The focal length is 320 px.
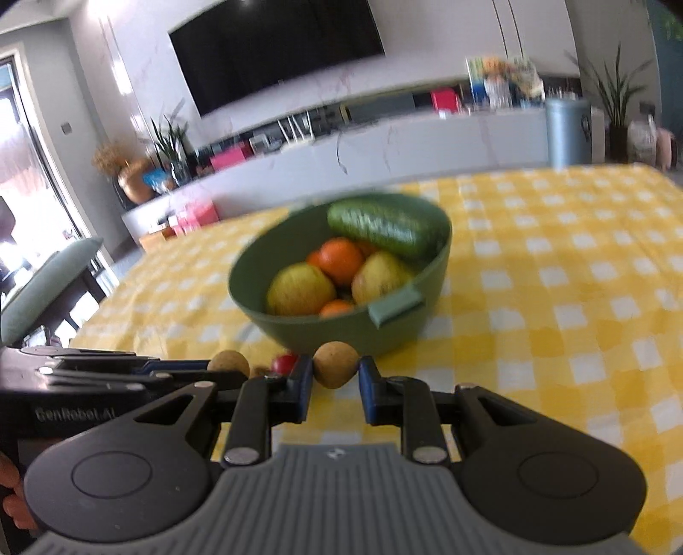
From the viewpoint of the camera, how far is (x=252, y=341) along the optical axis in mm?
319

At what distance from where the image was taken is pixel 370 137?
1.52 m

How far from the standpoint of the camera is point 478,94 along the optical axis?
140.9 cm

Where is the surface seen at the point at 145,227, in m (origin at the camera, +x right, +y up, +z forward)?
(-1.528, 0.478, 2.202)

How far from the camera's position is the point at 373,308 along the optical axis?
186mm

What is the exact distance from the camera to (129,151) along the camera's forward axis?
2062mm

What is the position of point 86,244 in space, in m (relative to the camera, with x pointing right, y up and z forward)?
(-0.746, 0.129, 0.731)

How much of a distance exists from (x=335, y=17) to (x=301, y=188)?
3.355ft

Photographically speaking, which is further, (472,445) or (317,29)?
(317,29)

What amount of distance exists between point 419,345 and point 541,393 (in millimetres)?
108

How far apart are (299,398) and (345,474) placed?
0.05 m

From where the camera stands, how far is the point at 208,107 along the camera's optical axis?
5.538 feet

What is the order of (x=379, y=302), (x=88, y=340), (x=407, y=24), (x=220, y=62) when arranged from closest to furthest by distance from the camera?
1. (x=379, y=302)
2. (x=88, y=340)
3. (x=407, y=24)
4. (x=220, y=62)

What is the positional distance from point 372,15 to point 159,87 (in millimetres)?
1506

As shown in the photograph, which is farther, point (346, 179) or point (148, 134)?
point (148, 134)

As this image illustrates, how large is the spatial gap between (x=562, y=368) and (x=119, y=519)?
0.843 feet

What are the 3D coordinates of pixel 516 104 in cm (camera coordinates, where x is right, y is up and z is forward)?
(98.2, 100.2, 133.7)

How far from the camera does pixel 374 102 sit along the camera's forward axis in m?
1.66

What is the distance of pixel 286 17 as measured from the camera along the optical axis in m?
1.27

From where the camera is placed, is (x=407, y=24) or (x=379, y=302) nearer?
(x=379, y=302)

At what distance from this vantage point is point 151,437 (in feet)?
0.18

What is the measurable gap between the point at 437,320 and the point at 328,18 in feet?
5.77

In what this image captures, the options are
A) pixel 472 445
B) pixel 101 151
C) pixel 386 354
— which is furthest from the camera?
pixel 101 151
